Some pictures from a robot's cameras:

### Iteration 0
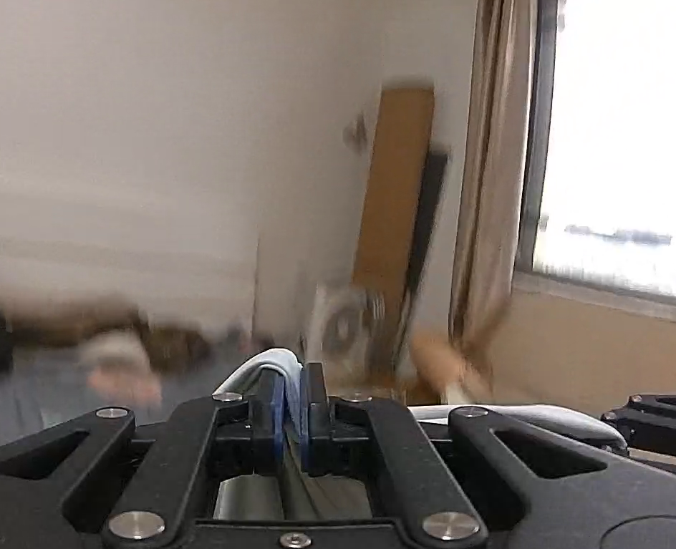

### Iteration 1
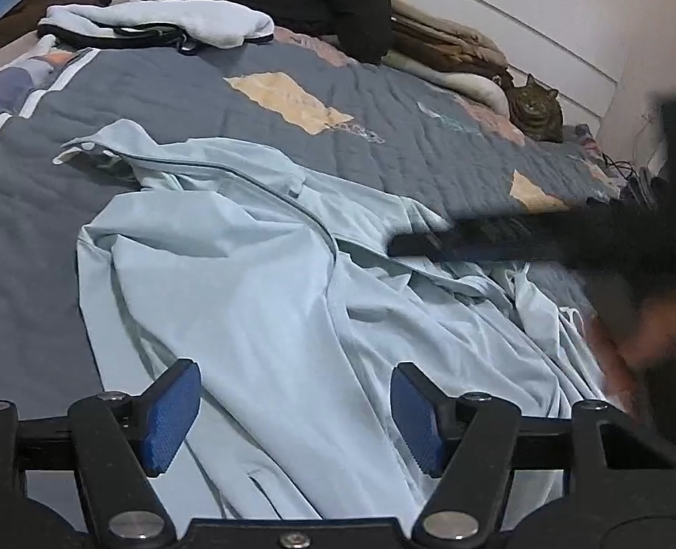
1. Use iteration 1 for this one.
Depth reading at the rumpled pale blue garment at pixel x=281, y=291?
1.2 feet
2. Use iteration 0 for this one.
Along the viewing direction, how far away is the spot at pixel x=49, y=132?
5.3 feet
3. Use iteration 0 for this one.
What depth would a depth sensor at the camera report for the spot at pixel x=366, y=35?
8.1 feet
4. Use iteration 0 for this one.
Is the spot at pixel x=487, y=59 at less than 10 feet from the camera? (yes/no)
yes
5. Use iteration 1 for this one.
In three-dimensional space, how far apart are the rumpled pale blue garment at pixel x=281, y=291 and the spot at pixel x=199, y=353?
0.3 feet
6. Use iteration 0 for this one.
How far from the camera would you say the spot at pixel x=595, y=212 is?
6.1 feet
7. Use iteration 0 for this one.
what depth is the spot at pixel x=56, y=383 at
4.3 feet
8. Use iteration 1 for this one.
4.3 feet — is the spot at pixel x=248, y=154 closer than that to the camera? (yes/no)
yes
